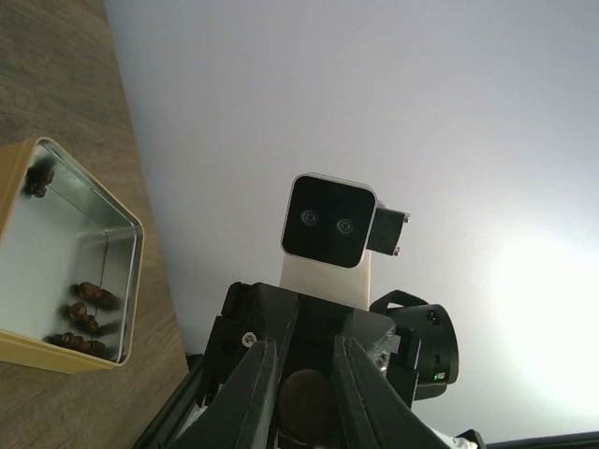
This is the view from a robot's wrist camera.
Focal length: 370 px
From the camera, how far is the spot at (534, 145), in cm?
64.1 centimeters
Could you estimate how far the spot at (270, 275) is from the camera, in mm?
690 millimeters
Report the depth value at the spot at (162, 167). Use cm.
67.8 centimeters
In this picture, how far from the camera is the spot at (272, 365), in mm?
79 millimeters
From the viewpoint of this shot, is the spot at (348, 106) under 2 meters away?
yes
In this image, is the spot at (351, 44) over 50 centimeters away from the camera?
yes
